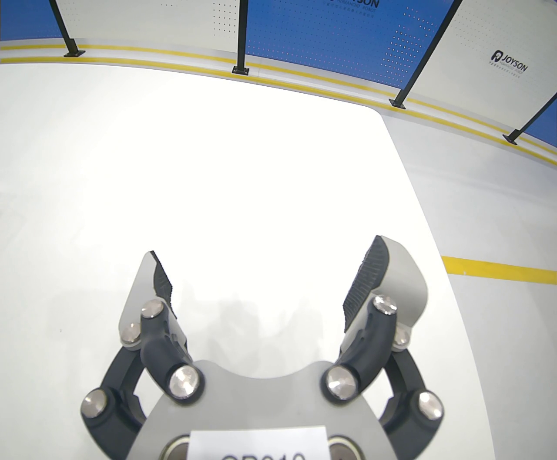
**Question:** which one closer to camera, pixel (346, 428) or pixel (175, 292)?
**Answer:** pixel (346, 428)

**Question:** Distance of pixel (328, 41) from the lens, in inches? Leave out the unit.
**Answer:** 62.2

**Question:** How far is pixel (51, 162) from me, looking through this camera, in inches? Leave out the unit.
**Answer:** 9.8

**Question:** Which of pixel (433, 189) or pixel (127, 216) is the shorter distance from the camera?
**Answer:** pixel (127, 216)

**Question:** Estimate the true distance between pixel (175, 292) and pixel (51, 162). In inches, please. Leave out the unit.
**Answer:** 9.7

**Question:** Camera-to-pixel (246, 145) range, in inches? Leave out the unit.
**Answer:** 12.4

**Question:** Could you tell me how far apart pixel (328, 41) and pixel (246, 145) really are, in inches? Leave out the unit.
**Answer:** 74.8

